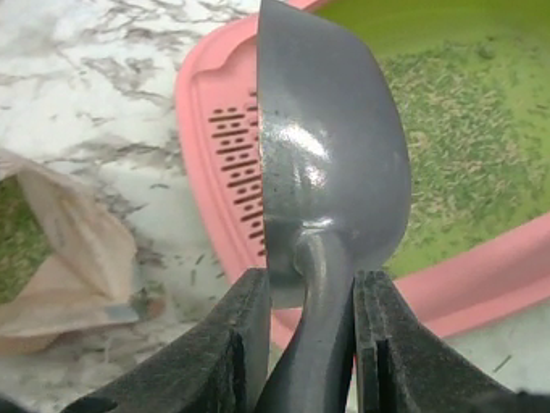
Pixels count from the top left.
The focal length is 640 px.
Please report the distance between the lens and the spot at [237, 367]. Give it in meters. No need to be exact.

About 0.10 meters.

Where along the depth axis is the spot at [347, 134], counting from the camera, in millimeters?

About 159 millimeters.

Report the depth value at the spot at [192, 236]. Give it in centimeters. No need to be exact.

About 52 centimeters.

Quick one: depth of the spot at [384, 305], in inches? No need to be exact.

About 4 inches.

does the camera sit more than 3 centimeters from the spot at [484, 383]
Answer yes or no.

Yes.

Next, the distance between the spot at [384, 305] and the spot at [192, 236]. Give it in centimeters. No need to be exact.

About 41 centimeters.

